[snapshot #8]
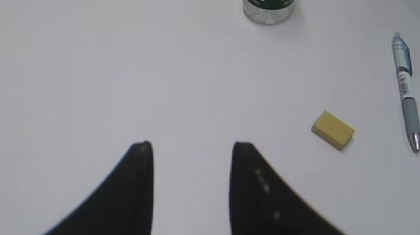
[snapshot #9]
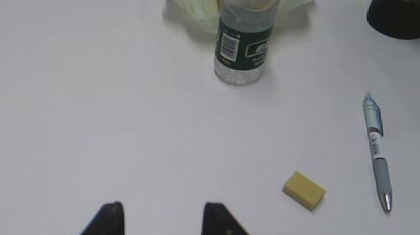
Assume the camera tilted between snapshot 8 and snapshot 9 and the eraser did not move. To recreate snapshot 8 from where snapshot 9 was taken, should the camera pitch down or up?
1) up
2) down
2
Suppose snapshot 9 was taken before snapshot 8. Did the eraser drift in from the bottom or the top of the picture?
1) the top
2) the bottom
2
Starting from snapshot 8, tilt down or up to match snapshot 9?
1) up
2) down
1
